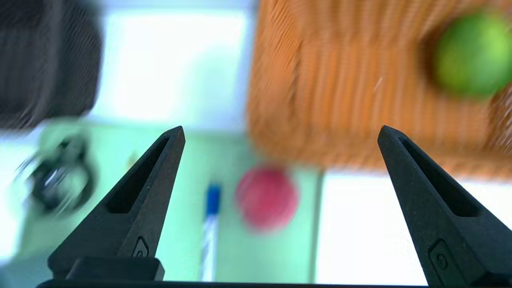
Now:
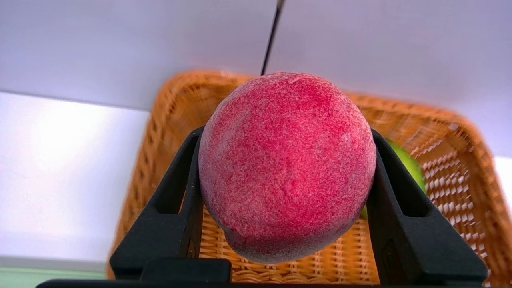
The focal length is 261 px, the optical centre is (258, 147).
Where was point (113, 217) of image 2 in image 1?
[230, 103]
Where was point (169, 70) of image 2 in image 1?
out of view
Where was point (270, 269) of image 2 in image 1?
[352, 135]
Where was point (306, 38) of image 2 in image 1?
out of view
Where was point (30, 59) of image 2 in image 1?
out of view
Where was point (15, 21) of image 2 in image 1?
out of view
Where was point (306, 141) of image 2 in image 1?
out of view
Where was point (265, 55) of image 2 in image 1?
out of view
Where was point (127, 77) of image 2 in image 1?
out of view
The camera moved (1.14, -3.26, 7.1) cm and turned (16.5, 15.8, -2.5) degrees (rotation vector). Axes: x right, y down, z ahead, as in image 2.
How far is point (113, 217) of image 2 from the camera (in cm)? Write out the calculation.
Same point in image 1: (230, 103)
Lens distortion: small
Without the rotation = (230, 103) rotated by (-16.5, -15.8, 2.5) degrees = (153, 176)
Shift in y = 176 - 217 = -41 px
Pixels from centre = 176 - 147 = 29 px
Depth = (focal length * move down - pixels from centre * move ahead) / shift = (261 * (-3.26) - 29 * 7.1) / (-41) = (-850.86 - 205.9) / (-41) = -1056.76 / (-41) = 25.8 cm
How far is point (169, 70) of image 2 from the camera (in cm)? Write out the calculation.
Same point in image 1: out of view, so can't triangulate
Depth by eye: about 24.1 cm
